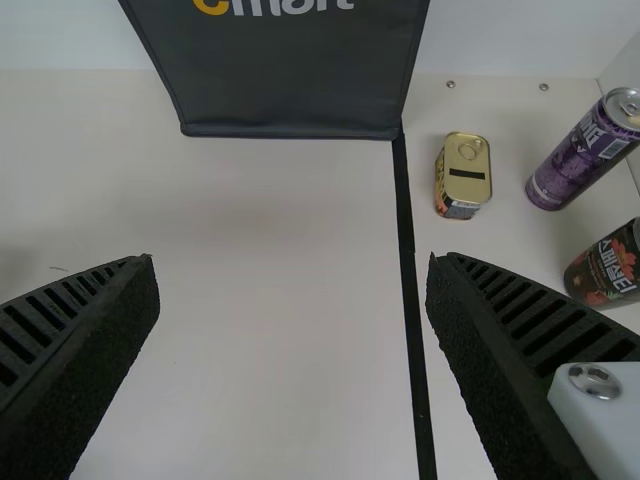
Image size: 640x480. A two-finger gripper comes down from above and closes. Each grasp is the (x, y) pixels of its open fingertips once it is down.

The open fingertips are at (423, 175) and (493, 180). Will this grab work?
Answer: Yes

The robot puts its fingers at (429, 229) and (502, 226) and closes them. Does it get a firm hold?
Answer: No

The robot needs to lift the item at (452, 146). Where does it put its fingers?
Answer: [[423, 188], [494, 194]]

